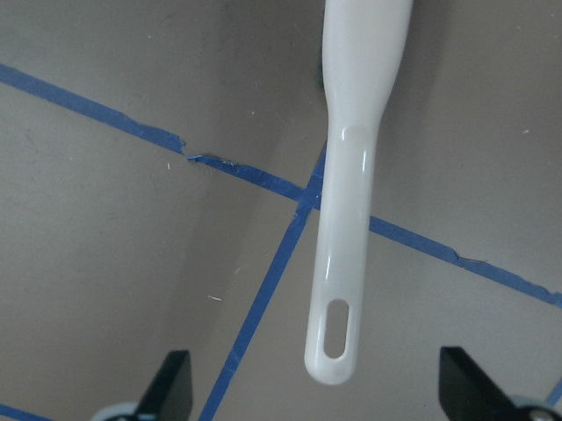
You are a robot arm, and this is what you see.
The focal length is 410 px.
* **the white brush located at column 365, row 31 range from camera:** 7 in
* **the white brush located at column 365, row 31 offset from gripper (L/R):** right: 1 in
